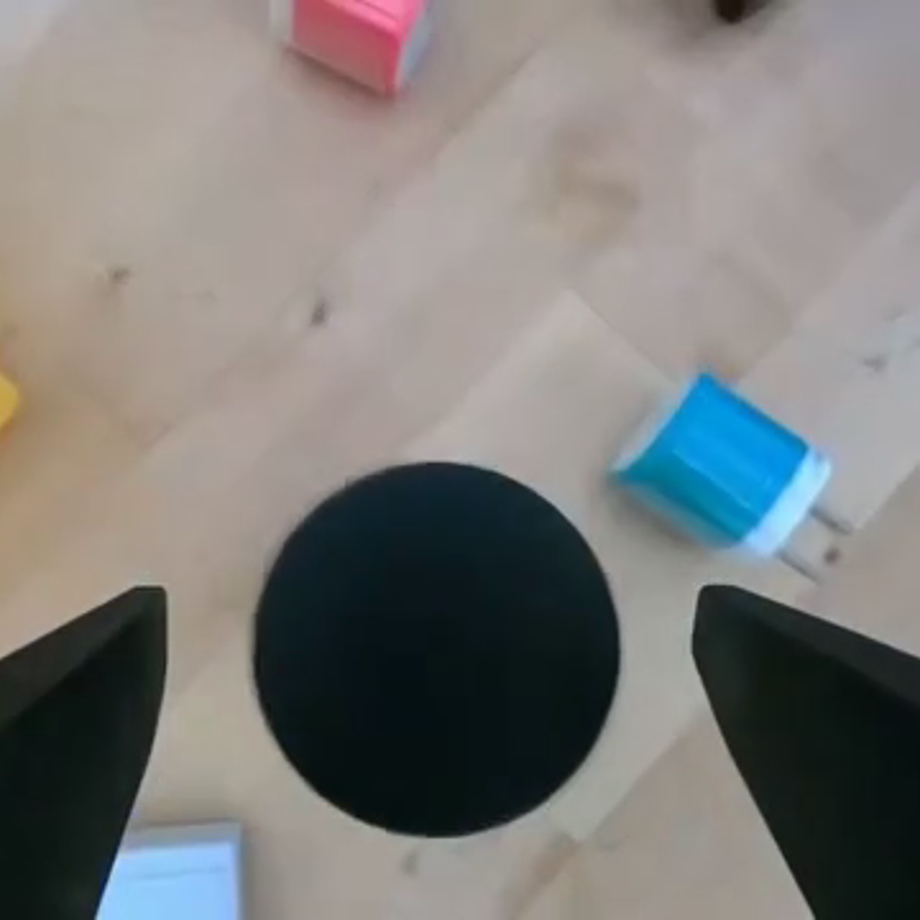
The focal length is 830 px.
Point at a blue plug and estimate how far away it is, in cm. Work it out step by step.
Position in the image: (727, 474)
Edges: (658, 426), (796, 527)
Apparent size = sqrt((796 - 658)**2 + (527 - 426)**2) = 171 px
Real size ~ 3.6 cm
Depth = focal length * real size / apparent size = 830 * 3.6 / 171 = 17.5 cm
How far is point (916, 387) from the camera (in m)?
0.206
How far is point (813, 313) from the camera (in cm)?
20.8
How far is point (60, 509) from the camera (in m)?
0.203
